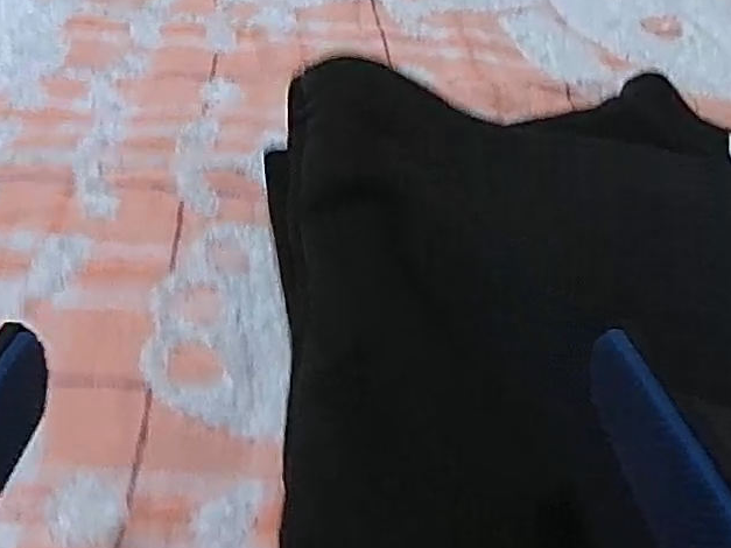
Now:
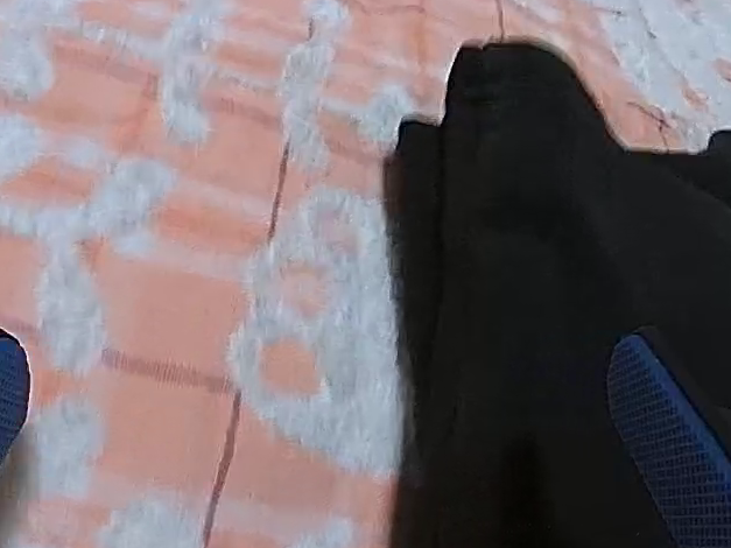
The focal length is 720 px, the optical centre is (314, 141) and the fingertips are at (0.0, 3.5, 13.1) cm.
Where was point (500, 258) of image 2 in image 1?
[322, 244]
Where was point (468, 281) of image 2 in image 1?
[303, 270]
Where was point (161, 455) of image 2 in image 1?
[90, 442]
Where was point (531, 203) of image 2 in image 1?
[348, 183]
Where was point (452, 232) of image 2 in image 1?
[291, 234]
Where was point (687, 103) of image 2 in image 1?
[603, 67]
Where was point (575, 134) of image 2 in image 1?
[394, 121]
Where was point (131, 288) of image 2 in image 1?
[62, 326]
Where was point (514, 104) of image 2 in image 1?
[324, 112]
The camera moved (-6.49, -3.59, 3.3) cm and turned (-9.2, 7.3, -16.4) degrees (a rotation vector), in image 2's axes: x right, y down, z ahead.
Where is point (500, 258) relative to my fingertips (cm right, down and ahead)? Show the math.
In image 1: (322, 244)
Lens distortion: small
Without the rotation = (322, 244) rotated by (9.2, -7.3, 16.4) degrees = (218, 114)
Disparity in x = 218 − 500 = -282 px
Pixels from centre = 218 − 314 = -96 px
Depth = (focal length × move right − pixels from centre × move ahead) ÷ disparity = (720 × (-6.49) − (-96) × 3.3) ÷ (-282) = (-4672.8 − (-316.8)) ÷ (-282) = -4356 ÷ (-282) = 15.4 cm
Right of the camera ≈ 4.1 cm
Down from the camera ≈ 2.6 cm
Offset = (right, down, depth) − fingertips = (4.1, 2.6, 15.4) − (0.0, 3.5, 13.1) = (4.1, -0.9, 2.3) cm
Between the fingers? no
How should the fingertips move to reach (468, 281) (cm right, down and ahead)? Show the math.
In image 1: (303, 270)
Lens distortion: small
Without the rotation = (303, 270) rotated by (9.2, -7.3, 16.4) degrees = (193, 134)
Disparity in x = 193 − 468 = -275 px
Pixels from centre = 193 − 314 = -121 px
Depth = (focal length × move right − pixels from centre × move ahead) ÷ disparity = (720 × (-6.49) − (-121) × 3.3) ÷ (-275) = (-4672.8 − (-399.3)) ÷ (-275) = -4273.5 ÷ (-275) = 15.5 cm
Right of the camera = (x − centre x) × depth ÷ focal length = (468 − 314) × 15.5 ÷ 720 = 3.3 cm
Down from the camera = (y − centre y) × depth ÷ focal length = (281 − 141) × 15.5 ÷ 720 = 3.0 cm
Offset = (right, down, depth) − fingertips = (3.3, 3.0, 15.5) − (0.0, 3.5, 13.1) = (3.3, -0.5, 2.4) cm
Between the fingers? no
